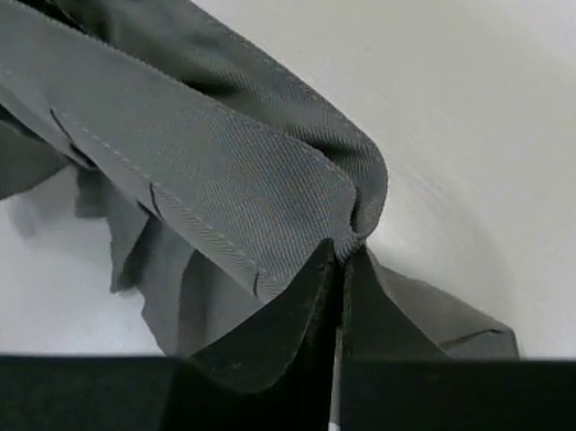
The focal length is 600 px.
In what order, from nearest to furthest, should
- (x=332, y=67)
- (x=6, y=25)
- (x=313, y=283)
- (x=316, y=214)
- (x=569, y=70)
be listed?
1. (x=313, y=283)
2. (x=316, y=214)
3. (x=6, y=25)
4. (x=569, y=70)
5. (x=332, y=67)

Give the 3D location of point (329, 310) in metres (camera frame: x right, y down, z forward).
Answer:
(0.007, 0.016, 0.104)

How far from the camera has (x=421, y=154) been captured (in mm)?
471

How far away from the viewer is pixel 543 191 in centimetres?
44.1

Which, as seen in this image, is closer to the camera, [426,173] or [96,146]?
[96,146]

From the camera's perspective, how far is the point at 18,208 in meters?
0.55

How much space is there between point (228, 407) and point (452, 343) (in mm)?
410

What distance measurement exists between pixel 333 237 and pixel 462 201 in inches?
12.91

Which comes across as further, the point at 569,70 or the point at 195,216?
the point at 569,70

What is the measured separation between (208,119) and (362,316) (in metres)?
0.09

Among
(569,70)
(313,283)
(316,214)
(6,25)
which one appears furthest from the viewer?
(569,70)

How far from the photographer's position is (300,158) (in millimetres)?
153

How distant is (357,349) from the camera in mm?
81

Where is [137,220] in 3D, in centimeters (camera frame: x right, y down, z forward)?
(-11.8, 0.4, 49.4)

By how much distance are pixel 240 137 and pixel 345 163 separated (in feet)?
0.10

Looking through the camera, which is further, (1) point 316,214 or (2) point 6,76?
(2) point 6,76

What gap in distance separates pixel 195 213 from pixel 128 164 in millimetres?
25

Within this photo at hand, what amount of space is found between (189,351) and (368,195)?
35.6 centimetres

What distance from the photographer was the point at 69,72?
0.580ft

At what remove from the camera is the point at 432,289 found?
44.6 cm

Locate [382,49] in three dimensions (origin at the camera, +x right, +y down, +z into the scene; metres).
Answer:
(0.080, -0.142, 0.498)

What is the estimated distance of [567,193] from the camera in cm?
43.6

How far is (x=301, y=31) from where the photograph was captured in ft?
1.71
